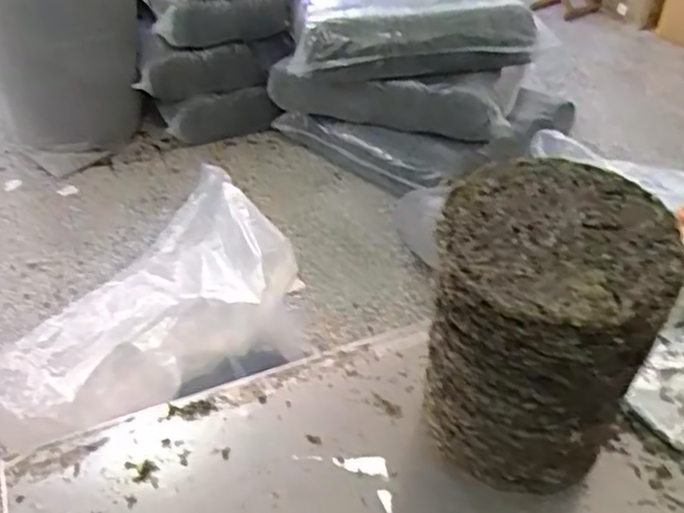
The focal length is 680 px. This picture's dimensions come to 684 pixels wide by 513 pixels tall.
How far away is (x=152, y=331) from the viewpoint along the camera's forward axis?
1310 millimetres

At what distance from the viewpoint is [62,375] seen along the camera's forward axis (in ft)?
4.120

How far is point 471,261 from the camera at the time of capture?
593mm

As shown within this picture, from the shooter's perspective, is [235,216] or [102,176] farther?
[102,176]

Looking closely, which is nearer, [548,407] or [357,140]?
[548,407]

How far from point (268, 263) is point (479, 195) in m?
0.794

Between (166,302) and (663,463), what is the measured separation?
901 mm

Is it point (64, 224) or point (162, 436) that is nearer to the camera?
point (162, 436)

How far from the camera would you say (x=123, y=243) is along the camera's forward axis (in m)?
2.187

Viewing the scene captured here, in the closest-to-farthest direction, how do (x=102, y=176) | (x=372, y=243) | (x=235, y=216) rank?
(x=235, y=216) → (x=372, y=243) → (x=102, y=176)

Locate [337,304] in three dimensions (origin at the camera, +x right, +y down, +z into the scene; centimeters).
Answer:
(-1.3, 14.2, 202.4)

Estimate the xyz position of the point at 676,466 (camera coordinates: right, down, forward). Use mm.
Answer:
(381, 239, 796)

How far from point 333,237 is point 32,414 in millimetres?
1217

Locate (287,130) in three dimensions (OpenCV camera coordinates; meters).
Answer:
(-0.218, -0.500, 2.691)

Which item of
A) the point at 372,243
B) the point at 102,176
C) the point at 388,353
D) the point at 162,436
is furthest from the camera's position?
the point at 102,176

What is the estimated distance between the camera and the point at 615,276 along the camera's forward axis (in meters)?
0.570

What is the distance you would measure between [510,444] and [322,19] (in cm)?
178.9

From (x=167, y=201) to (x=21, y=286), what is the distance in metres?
0.561

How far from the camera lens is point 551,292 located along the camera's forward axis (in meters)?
0.559

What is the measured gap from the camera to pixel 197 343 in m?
1.373

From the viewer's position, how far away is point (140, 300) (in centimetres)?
134.9

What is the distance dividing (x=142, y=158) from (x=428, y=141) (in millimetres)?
1069

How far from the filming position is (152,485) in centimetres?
73.3
